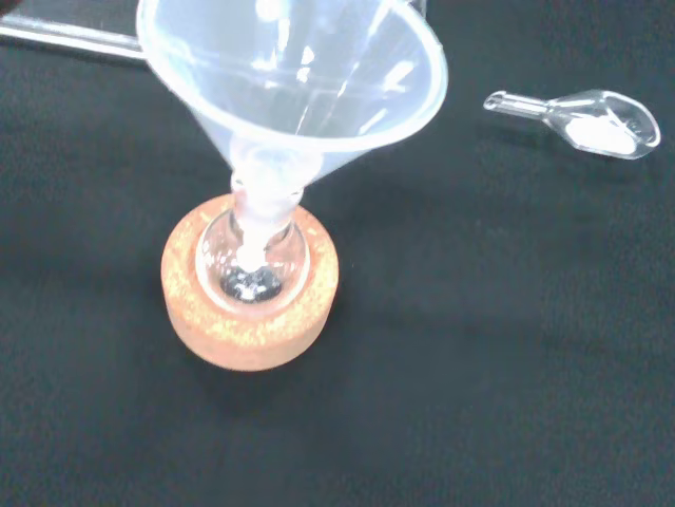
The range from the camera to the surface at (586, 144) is 39.3 centimetres.
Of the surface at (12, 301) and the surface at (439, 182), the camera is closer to the surface at (12, 301).
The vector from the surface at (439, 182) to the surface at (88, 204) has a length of 18.7 centimetres.
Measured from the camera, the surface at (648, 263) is 36.1 centimetres away.
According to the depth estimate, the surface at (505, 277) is 34.2 centimetres from the camera.
